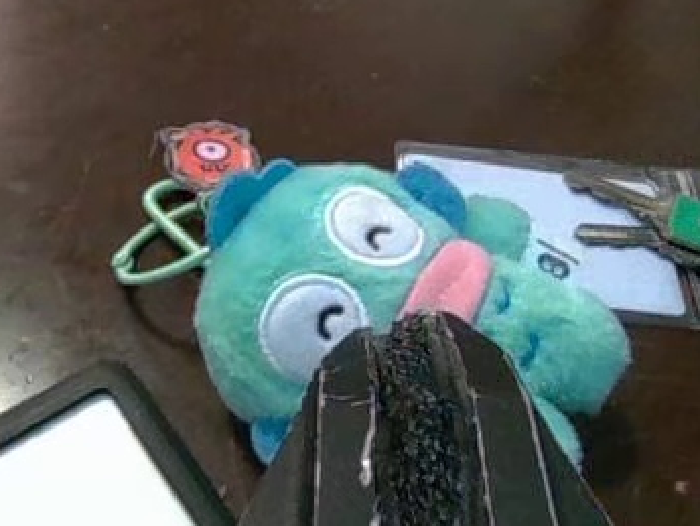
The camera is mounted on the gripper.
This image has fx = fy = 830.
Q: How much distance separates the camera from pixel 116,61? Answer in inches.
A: It's 10.3 in away.
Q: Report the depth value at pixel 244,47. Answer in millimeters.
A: I'd estimate 275 mm.
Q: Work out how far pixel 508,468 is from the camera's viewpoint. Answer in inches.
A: Estimated at 3.0 in.
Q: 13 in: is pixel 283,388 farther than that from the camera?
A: No
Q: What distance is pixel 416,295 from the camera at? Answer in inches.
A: That's 6.4 in.
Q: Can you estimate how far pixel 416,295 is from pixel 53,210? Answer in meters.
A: My estimate is 0.114 m.
